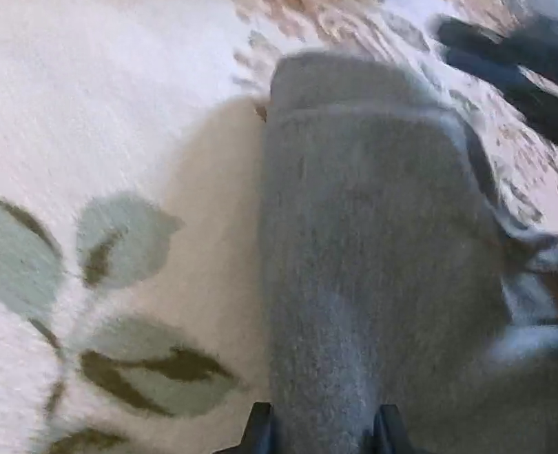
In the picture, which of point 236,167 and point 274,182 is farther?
point 236,167

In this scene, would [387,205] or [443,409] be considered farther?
[387,205]

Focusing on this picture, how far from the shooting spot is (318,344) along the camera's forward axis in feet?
0.42

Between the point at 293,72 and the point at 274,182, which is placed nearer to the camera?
the point at 274,182

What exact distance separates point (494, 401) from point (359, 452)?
0.247ft

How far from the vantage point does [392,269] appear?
153 mm

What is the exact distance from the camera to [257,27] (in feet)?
0.97

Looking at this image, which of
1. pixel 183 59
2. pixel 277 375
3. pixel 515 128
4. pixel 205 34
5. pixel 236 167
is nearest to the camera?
pixel 277 375

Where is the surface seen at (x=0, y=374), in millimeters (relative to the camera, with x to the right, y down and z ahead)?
(-90, 41, 108)

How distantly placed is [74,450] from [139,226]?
3.51 inches

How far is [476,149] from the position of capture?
20.1cm

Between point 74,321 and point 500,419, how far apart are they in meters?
0.17

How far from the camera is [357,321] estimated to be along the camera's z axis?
0.14 m

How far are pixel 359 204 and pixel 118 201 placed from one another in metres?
0.10

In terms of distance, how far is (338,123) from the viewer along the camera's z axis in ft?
0.60

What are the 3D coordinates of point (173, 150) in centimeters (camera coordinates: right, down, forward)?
(-5.0, -3.7, 19.5)

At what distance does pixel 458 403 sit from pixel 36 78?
23.6 cm

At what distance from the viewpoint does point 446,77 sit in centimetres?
45.0

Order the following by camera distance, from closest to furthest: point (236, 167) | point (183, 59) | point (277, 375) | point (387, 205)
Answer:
1. point (277, 375)
2. point (387, 205)
3. point (236, 167)
4. point (183, 59)

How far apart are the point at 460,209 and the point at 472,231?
0.01 m

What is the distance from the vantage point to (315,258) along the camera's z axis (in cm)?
14.8

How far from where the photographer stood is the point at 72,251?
0.14 m

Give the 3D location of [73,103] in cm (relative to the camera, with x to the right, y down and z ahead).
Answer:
(-9.6, -6.1, 17.8)
